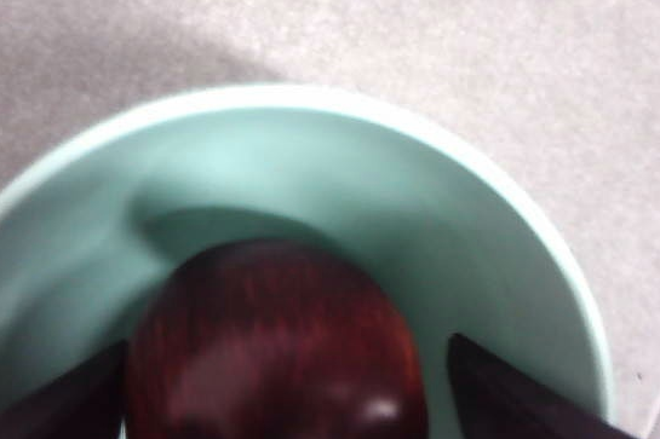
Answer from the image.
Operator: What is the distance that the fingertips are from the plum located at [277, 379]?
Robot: 3.6 centimeters.
